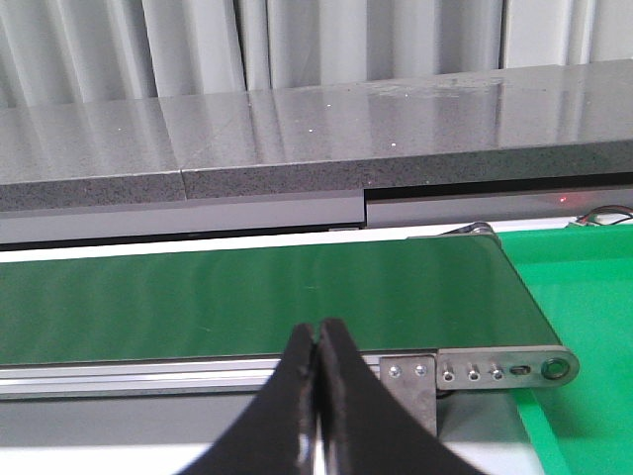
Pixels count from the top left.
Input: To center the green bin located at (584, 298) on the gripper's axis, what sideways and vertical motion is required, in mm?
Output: Right: 237 millimeters, then down: 140 millimeters.
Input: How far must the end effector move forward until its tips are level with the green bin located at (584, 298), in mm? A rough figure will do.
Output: 281 millimeters.
